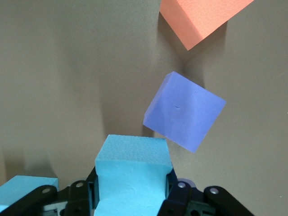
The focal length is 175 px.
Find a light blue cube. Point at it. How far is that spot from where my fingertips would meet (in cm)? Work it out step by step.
Where the fingertips would meet: at (134, 175), depth ≈ 16.4 cm
Light blue cube: at (133, 175), depth ≈ 13.1 cm
Forward = object depth − fingertip depth = 13.1 − 16.4 = -3.3 cm
Right of the fingertips ≈ 0.1 cm
Down from the fingertips ≈ -1.3 cm
Total distance = √(forward² + right² + down²) = √((-3.3)² + 0.1² + (-1.3)²) = 3.5 cm
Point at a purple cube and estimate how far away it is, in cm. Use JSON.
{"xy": [184, 112], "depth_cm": 17.0}
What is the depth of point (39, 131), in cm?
23.7
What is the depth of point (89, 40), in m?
0.218
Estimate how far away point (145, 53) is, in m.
0.219
